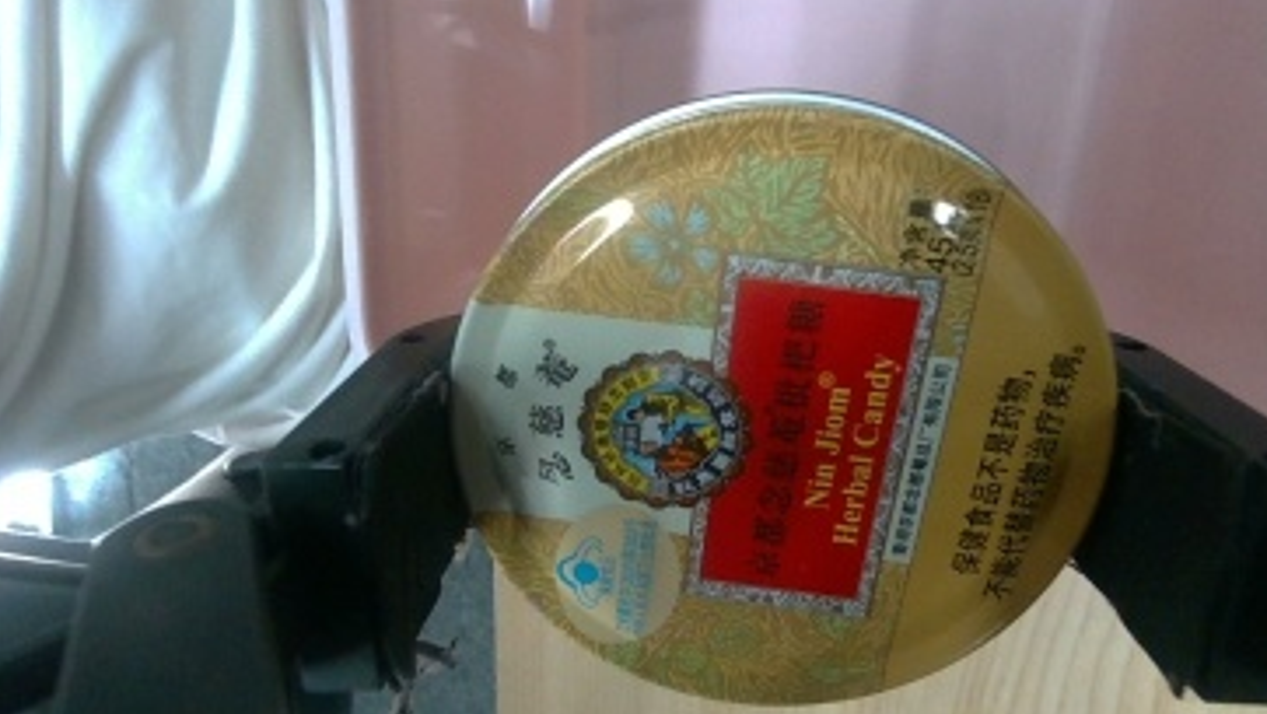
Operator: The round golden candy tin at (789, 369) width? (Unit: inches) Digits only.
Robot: 2.7
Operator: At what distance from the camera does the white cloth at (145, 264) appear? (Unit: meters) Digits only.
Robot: 0.254
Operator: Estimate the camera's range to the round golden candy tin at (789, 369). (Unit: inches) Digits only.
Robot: 3.1
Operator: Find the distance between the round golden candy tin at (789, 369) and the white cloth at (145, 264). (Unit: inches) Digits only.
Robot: 10.3
